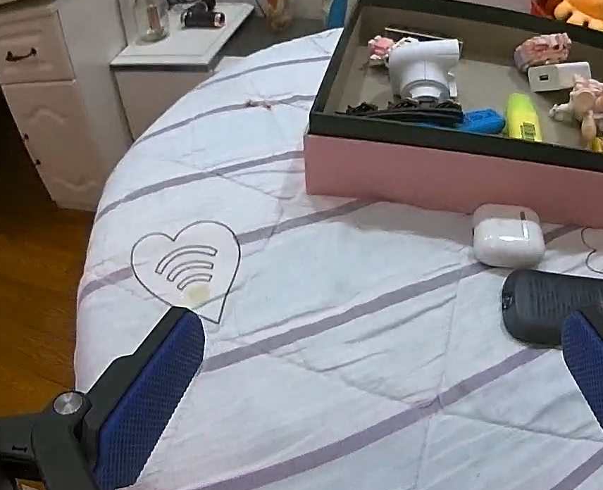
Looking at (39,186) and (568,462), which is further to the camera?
(39,186)

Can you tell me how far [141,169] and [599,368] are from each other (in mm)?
288

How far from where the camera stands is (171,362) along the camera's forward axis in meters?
0.10

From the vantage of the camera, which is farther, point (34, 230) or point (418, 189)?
point (34, 230)

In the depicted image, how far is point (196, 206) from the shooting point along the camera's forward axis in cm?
26.4

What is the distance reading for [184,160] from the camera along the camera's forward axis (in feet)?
0.96

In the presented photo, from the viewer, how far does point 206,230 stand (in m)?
0.25

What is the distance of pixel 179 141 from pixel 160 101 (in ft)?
2.83

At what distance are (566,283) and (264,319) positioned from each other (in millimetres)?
160

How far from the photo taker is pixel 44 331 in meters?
1.01

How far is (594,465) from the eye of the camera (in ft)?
0.49

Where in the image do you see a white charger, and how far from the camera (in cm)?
(558, 75), 30.4 cm

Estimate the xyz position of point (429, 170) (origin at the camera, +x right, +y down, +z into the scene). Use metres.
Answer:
(0.072, -0.042, 0.237)

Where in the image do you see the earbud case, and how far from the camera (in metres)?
(507,234), 0.223 metres

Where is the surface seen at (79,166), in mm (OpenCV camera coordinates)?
(-636, -195, 1100)

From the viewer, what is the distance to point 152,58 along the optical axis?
38.70 inches

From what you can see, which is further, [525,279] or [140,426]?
[525,279]

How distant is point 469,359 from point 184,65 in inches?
38.59

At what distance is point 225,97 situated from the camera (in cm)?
34.2
